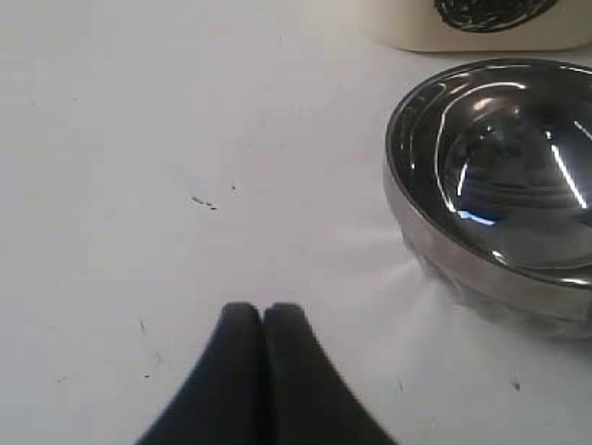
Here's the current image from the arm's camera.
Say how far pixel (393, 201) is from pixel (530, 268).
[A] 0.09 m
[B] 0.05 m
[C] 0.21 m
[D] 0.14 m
B
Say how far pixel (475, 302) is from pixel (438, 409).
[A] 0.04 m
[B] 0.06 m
A
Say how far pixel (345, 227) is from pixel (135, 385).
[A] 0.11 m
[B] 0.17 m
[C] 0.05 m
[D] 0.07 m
A
